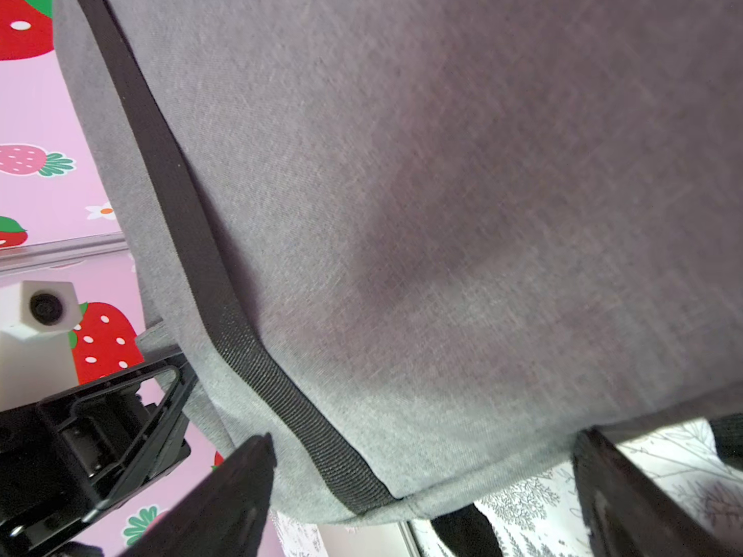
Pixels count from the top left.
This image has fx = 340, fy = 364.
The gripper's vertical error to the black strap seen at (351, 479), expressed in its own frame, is 0.036m down.
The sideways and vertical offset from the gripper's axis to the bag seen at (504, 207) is 0.020m right and 0.061m up.
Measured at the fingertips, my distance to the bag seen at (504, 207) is 0.067m.
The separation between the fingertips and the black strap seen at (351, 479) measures 0.048m.
